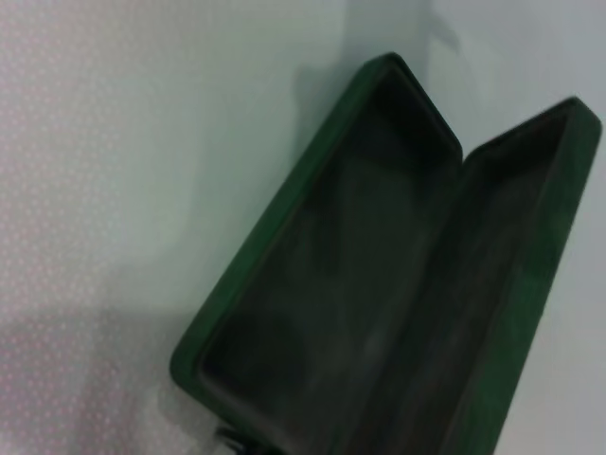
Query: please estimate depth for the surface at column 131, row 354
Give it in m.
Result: I'd estimate 0.187 m.
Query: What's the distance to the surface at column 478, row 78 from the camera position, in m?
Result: Somewhere near 0.313 m.
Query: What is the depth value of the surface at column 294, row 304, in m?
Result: Around 0.217 m.
